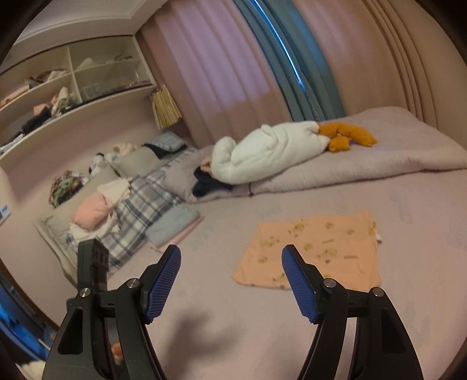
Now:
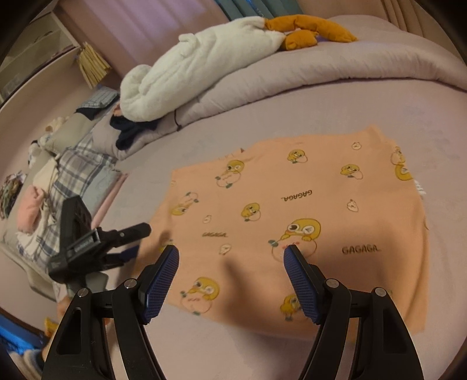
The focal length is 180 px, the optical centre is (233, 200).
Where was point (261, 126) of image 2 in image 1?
[311, 207]
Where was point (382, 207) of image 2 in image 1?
[360, 245]
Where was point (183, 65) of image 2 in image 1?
[267, 155]
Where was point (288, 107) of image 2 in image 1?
[326, 197]
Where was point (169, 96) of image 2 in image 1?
[252, 172]
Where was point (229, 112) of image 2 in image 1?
[290, 193]
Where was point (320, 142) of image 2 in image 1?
[340, 219]
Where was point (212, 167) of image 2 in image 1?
[284, 225]
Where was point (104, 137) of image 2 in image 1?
[178, 180]
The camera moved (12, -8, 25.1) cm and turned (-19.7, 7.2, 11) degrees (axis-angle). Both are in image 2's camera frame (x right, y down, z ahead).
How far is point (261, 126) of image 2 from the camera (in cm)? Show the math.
In image 1: (311, 207)
Lens distortion: too large to triangulate
Depth ≈ 31.0 cm
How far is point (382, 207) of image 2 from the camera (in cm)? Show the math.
In image 1: (360, 245)
Lens distortion: too large to triangulate
Depth ≈ 12.1 cm
